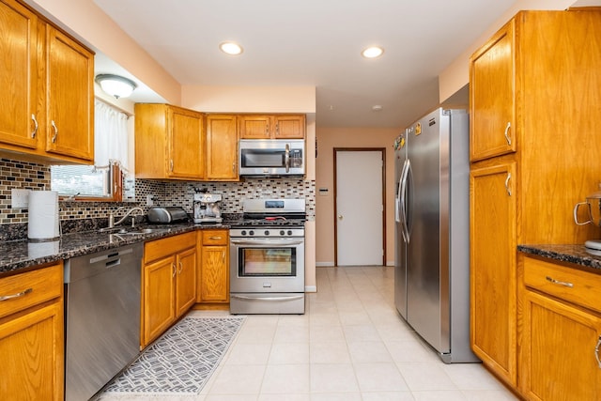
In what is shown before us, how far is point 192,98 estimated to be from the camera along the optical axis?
10.3 feet

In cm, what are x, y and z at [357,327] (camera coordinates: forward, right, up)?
(248, 51, -114)

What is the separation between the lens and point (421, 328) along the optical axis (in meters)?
2.17

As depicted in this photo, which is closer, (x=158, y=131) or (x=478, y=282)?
(x=478, y=282)

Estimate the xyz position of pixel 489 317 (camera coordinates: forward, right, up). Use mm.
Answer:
(1675, 1153, -715)

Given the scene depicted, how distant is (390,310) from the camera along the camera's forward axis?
2.87 metres

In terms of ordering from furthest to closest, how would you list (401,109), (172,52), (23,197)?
(401,109) > (172,52) > (23,197)

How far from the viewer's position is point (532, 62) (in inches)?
56.7

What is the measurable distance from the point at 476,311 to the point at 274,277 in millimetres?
1738

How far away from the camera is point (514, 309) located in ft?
4.87

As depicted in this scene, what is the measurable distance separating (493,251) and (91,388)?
93.3 inches

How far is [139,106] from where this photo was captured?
9.35 ft

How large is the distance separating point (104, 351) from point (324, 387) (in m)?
1.29

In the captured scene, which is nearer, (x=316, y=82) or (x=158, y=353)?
(x=158, y=353)

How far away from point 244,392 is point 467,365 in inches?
59.0

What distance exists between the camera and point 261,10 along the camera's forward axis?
6.29 feet

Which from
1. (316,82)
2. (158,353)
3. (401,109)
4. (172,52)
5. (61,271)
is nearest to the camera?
(61,271)

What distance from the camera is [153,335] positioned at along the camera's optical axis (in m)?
2.06

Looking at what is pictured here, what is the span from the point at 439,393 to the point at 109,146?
3.23m

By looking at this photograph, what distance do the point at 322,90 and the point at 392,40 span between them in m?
1.11

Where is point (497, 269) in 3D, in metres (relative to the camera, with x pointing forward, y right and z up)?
(1.62, 1.16, -0.41)

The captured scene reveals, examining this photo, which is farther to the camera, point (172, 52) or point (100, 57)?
point (172, 52)

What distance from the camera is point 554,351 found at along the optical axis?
49.6 inches
